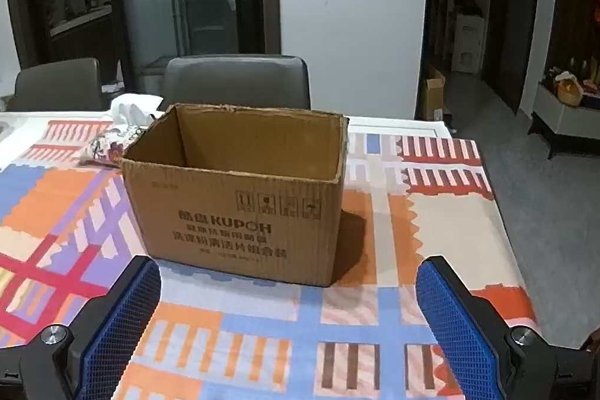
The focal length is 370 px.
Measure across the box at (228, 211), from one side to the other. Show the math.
True size ≈ 20.4 cm
Opposite edges: (222, 271), (240, 107)
Size in the image = sqrt((240 - 222)^2 + (271 - 107)^2) = 165 px
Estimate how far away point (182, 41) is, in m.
1.659
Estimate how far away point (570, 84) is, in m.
1.720
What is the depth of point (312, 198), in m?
0.328
